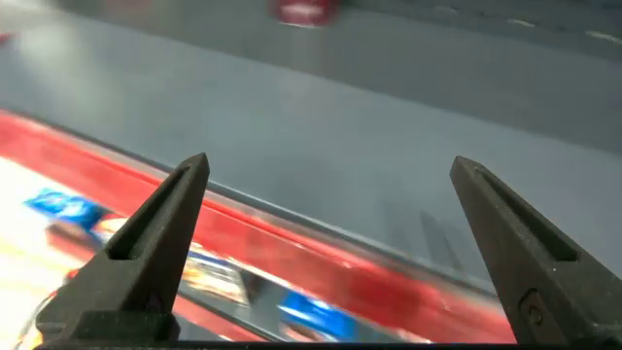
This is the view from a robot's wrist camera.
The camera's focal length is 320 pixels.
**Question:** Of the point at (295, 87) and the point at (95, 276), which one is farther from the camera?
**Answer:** point at (295, 87)

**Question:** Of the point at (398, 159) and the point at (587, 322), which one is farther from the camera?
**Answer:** point at (398, 159)

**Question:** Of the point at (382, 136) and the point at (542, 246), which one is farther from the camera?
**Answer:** point at (382, 136)

